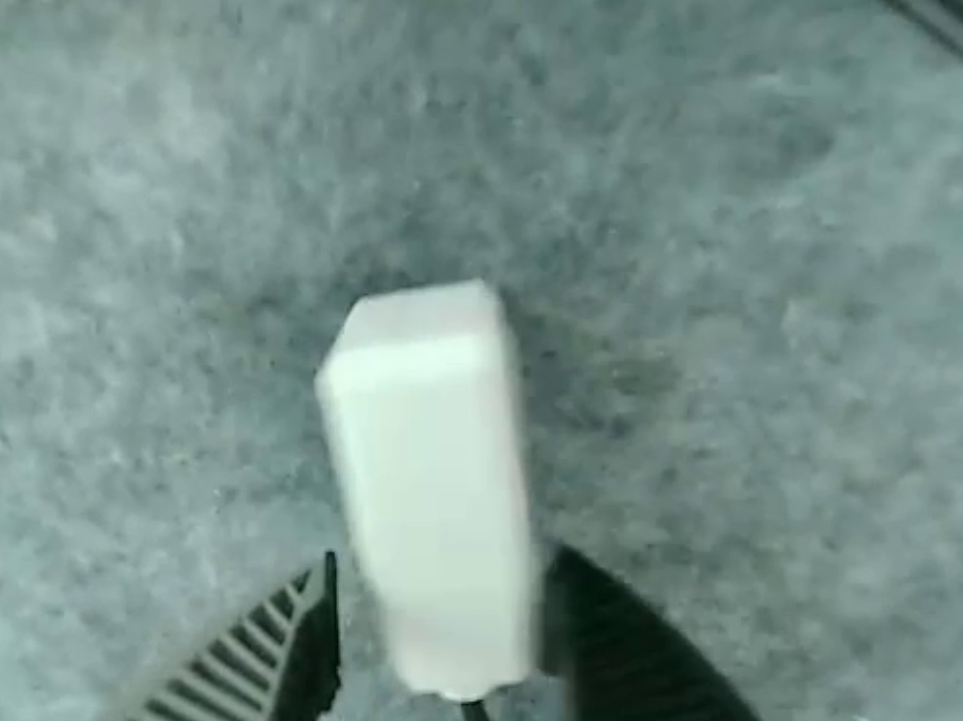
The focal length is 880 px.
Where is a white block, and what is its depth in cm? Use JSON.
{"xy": [427, 469], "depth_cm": 10.5}
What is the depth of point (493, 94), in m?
0.117
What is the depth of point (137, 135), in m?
0.117
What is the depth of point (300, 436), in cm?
13.2
